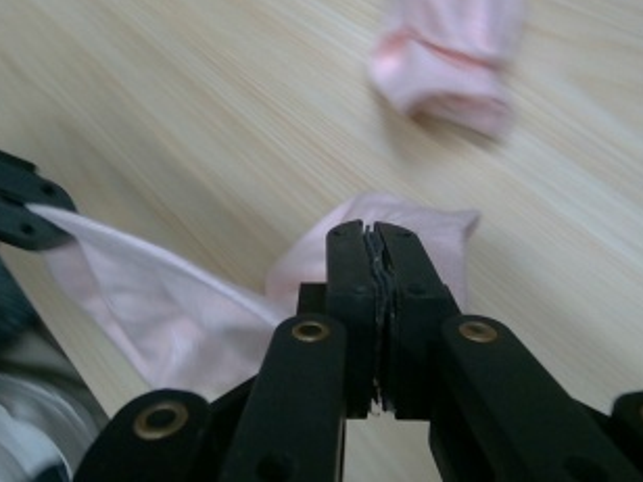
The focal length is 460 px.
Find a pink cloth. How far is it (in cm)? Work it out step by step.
Location: (451, 32)
Opposite edges: (379, 44), (509, 60)
Size in the image = sqrt((509 - 379)**2 + (60 - 44)**2) = 131 px
True size ~ 5.9 cm
Depth = focal length * true size / size in the image = 460 * 5.9 / 131 = 20.7 cm
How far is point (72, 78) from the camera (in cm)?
25.9
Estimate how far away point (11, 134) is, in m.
0.26
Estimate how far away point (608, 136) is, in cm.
17.9
